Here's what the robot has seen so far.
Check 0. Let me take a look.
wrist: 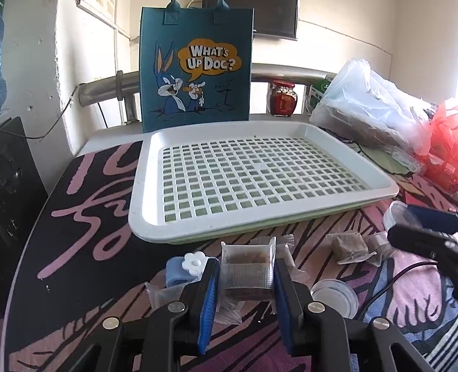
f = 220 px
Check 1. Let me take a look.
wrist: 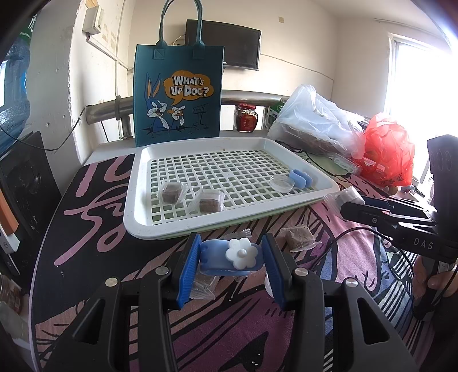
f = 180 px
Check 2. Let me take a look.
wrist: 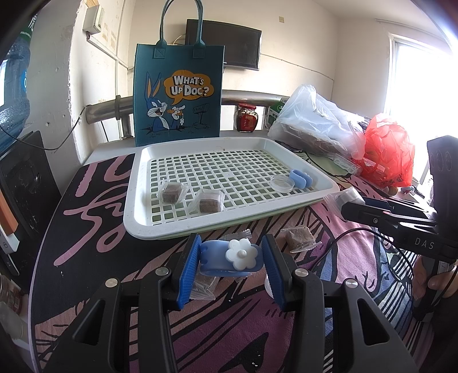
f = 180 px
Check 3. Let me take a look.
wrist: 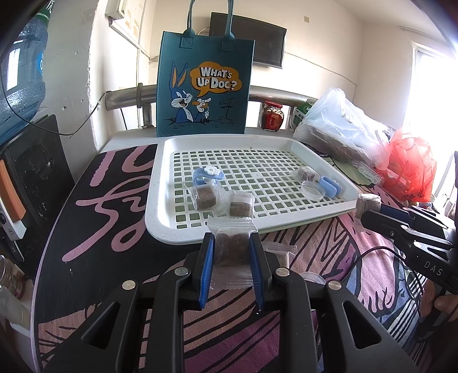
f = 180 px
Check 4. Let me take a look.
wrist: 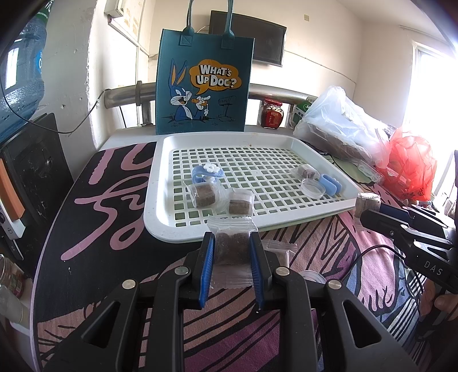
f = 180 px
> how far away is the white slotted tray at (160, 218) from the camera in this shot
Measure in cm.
about 15.6 centimeters
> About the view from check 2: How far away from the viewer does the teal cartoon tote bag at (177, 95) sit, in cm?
about 42.3 centimeters
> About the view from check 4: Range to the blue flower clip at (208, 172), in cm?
about 22.5 centimeters
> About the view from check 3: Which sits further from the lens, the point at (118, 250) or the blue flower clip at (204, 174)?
the blue flower clip at (204, 174)
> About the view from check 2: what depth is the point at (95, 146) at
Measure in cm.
about 45.7 centimeters
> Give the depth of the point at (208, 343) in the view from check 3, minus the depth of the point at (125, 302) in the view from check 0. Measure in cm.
-4.4 centimeters
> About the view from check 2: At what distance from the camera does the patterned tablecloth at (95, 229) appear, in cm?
about 17.9 centimeters
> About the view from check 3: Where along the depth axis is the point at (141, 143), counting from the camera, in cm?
about 38.2 centimeters
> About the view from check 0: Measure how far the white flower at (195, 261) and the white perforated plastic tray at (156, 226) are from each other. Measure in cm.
about 4.2 centimeters
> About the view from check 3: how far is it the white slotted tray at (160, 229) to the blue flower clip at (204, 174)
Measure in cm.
about 10.2 centimeters
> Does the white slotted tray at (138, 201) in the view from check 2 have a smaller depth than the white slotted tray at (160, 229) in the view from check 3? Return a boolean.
false
